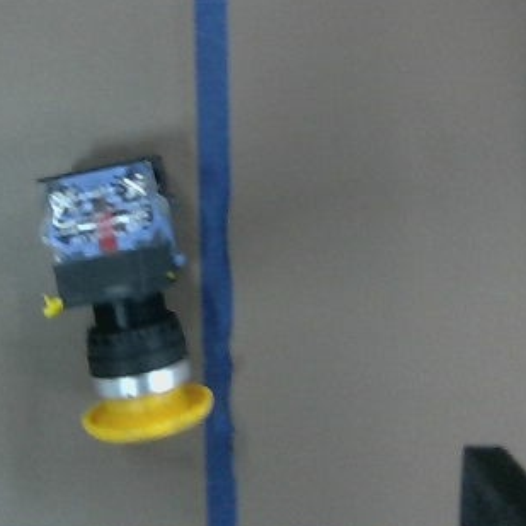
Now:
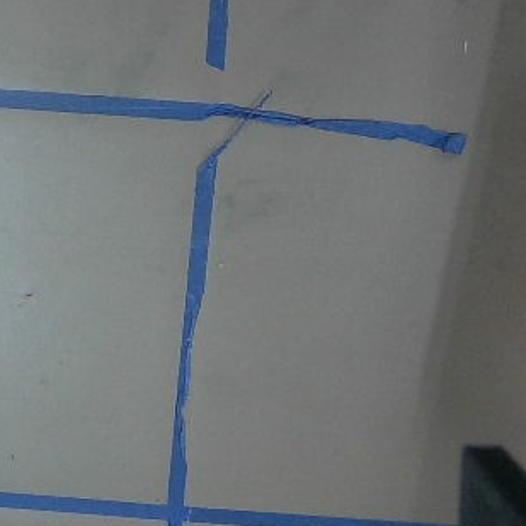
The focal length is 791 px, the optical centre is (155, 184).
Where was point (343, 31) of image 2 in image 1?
out of view
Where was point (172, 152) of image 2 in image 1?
out of view
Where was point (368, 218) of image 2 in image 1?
out of view
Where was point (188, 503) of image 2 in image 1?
out of view
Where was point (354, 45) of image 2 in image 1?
out of view
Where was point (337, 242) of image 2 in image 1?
out of view
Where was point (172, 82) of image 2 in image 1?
out of view
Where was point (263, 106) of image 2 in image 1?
out of view
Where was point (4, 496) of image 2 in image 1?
out of view
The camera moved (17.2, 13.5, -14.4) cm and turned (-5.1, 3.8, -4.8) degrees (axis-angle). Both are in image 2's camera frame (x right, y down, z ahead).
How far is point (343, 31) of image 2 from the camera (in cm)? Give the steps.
Match in image 1: out of view, so can't triangulate
Depth ≈ 40.5 cm
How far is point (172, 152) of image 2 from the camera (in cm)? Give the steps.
Match in image 1: out of view, so can't triangulate
Depth ≈ 42.0 cm
